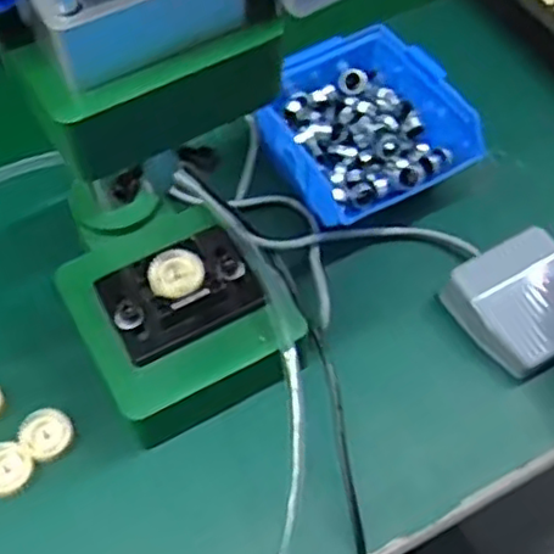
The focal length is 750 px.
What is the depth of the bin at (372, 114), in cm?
55.9
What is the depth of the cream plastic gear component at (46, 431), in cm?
47.1
